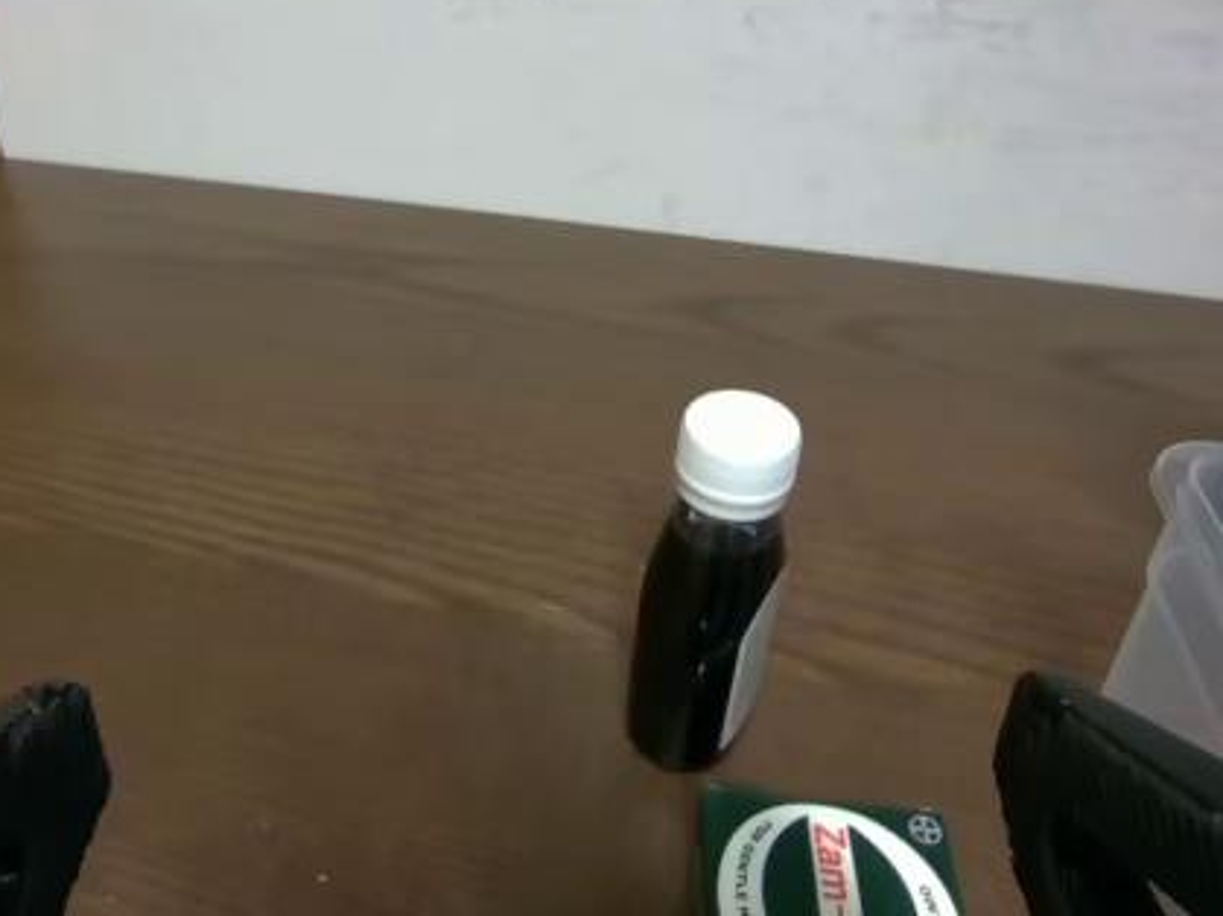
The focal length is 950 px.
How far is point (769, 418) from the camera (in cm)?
23.7
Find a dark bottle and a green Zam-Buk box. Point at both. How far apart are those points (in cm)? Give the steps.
Dark bottle: pixel (713, 570), depth ~ 24.3 cm
Green Zam-Buk box: pixel (804, 859), depth ~ 22.8 cm
Gap in the image plane ~ 7.0 cm
Depth gap = 24.3 - 22.8 = 1.5 cm
Total distance = sqrt(gap in the image plane**2 + depth gap**2) = sqrt(7.0**2 + 1.5**2) = 7.2 cm
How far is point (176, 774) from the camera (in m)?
0.274
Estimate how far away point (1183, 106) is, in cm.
50.4
